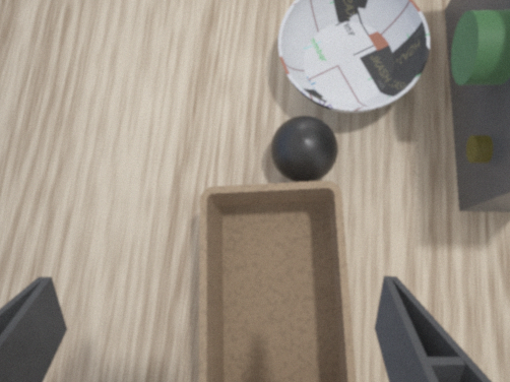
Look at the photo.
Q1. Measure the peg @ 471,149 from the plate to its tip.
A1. 0.008 m

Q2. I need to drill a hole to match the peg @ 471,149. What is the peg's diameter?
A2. 0.014 m

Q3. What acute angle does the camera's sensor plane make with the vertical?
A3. 78°

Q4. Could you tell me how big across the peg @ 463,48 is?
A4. 0.034 m

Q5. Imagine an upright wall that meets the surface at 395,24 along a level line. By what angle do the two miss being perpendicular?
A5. 56°

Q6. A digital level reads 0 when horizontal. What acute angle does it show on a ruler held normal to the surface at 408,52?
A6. 32°

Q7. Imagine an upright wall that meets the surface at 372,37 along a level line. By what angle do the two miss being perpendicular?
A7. 0°

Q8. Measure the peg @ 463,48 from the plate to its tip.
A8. 0.018 m

